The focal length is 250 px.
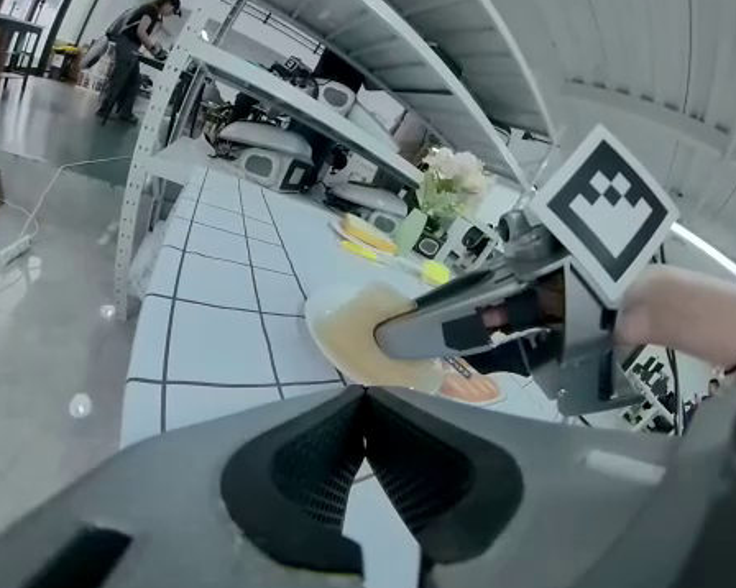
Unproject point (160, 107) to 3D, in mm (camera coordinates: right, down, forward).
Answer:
(-577, -498, 443)

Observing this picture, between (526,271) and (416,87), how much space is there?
138.0cm

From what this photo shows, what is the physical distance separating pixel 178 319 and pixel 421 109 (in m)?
1.627

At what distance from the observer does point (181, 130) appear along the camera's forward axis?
859 mm

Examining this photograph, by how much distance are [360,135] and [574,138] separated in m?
3.411

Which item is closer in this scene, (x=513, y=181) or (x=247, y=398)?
(x=247, y=398)

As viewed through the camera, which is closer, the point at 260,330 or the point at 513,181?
the point at 260,330

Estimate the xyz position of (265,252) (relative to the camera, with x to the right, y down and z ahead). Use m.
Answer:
(-0.123, -0.049, 0.279)

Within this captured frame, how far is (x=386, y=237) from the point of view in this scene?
21.00 inches

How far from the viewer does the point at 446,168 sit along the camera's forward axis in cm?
46.6

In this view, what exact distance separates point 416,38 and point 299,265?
946 millimetres

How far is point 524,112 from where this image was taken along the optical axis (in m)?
1.243

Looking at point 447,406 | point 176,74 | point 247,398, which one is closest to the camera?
point 447,406

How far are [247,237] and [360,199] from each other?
100.2 cm

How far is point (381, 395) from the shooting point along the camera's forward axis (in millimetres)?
102

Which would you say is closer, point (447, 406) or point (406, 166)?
point (447, 406)

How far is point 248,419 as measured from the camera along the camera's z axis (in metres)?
0.074

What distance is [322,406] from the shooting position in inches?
3.59

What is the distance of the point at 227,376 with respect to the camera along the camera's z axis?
13.7 cm

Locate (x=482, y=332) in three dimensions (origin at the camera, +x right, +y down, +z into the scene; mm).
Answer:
(63, 22, 131)

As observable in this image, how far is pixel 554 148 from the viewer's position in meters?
1.358

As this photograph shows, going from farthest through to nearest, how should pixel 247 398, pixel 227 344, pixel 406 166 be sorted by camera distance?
pixel 406 166
pixel 227 344
pixel 247 398

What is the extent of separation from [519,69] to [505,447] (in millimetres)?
1641
